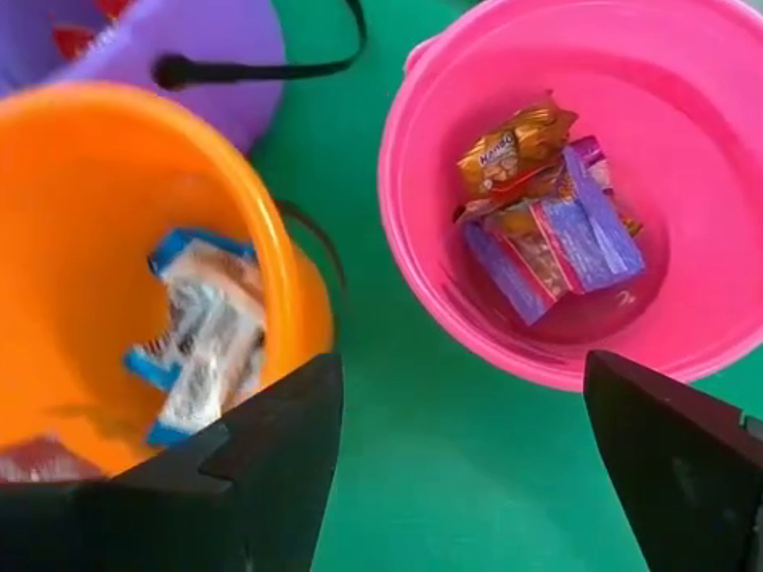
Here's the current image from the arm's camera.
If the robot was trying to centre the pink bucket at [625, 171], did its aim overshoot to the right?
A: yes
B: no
B

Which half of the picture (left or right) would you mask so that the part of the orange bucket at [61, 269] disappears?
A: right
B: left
B

